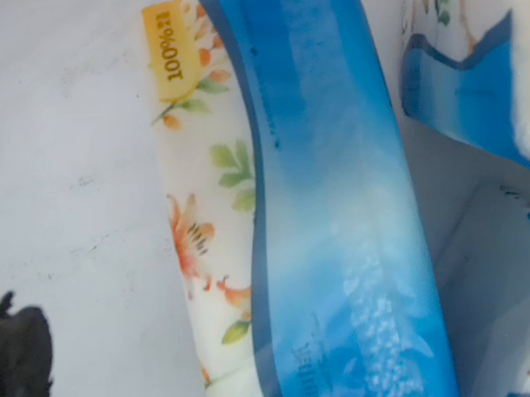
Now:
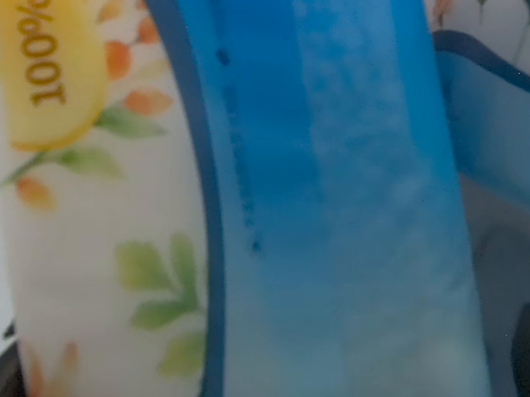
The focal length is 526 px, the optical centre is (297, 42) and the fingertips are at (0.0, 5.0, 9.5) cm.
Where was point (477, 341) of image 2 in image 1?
[406, 187]
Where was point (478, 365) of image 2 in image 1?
[406, 198]
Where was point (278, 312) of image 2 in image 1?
[291, 175]
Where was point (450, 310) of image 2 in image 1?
[382, 170]
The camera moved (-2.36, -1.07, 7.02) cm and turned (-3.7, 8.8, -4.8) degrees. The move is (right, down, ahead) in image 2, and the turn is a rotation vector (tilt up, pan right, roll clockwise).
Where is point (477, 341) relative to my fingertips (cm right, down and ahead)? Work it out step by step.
Same point in image 1: (406, 187)
Lens distortion: small
Corrected for the turn = (406, 187) rotated by (3.7, -8.8, 4.8) degrees = (312, 154)
Disparity in y = 154 − 341 = -187 px
Pixels from centre = 154 − 42 = 112 px
Depth = (focal length × move down − pixels from centre × move ahead) / disparity = (526 × (-1.07) − 112 × 7.02) / (-187) = (-562.82 − 786.24) / (-187) = -1349.06 / (-187) = 7.2 cm
Right of the camera ≈ 2.5 cm
Down from the camera ≈ 3.9 cm
Offset = (right, down, depth) − fingertips = (2.5, 3.9, 7.2) − (0.0, 5.0, 9.5) = (2.5, -1.1, -2.3) cm
Would the fingertips close on that exact spot? no
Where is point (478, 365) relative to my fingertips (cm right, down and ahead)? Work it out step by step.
Same point in image 1: (406, 198)
Lens distortion: small
Corrected for the turn = (406, 198) rotated by (3.7, -8.8, 4.8) degrees = (311, 164)
Disparity in y = 164 − 365 = -201 px
Pixels from centre = 164 − 42 = 122 px
Depth = (focal length × move down − pixels from centre × move ahead) / disparity = (526 × (-1.07) − 122 × 7.02) / (-201) = (-562.82 − 856.44) / (-201) = -1419.26 / (-201) = 7.1 cm
Right of the camera ≈ 2.4 cm
Down from the camera ≈ 4.1 cm
Offset = (right, down, depth) − fingertips = (2.4, 4.1, 7.1) − (0.0, 5.0, 9.5) = (2.4, -0.9, -2.4) cm
Would the fingertips close on that exact spot? no
